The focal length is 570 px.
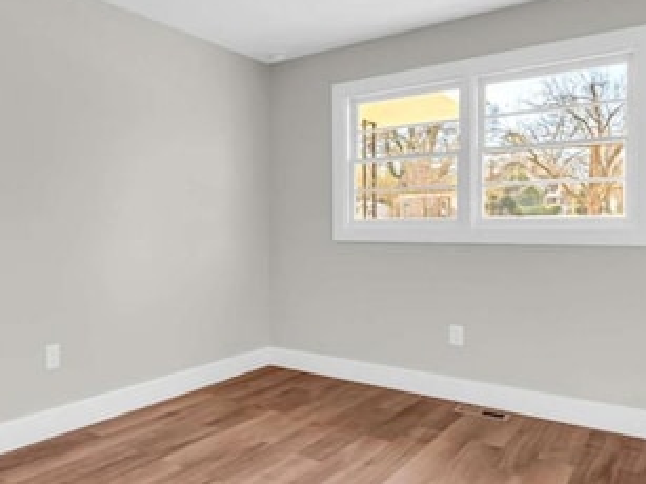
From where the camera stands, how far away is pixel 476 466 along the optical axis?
2885mm

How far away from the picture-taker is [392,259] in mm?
4128

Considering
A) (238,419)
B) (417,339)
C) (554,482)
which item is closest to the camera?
(554,482)

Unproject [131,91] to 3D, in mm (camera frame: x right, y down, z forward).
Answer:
(-1203, -936, 3344)

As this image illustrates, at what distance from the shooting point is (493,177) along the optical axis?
151 inches

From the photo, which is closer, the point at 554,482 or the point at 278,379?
the point at 554,482

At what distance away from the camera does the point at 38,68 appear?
2.76 meters

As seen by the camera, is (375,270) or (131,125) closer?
(131,125)

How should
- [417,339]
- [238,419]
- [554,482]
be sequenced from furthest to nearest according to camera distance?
1. [417,339]
2. [238,419]
3. [554,482]

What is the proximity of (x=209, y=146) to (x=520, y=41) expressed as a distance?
2.07 meters

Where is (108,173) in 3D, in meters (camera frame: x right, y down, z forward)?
(-1.29, -0.41, 3.19)

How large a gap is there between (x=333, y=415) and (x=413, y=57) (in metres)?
2.41

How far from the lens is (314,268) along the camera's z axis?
4.44 m

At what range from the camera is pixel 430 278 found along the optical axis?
3.99 m

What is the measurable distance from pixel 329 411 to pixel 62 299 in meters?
1.74

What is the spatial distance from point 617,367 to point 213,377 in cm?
245

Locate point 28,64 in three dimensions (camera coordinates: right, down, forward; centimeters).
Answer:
(-154, -93, 270)

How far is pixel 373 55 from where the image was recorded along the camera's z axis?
13.6 feet

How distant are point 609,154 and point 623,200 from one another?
0.89 feet

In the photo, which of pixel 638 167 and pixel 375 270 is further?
pixel 375 270

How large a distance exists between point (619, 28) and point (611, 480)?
2.30 metres

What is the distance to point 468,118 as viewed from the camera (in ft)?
12.6

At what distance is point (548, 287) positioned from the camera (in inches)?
143
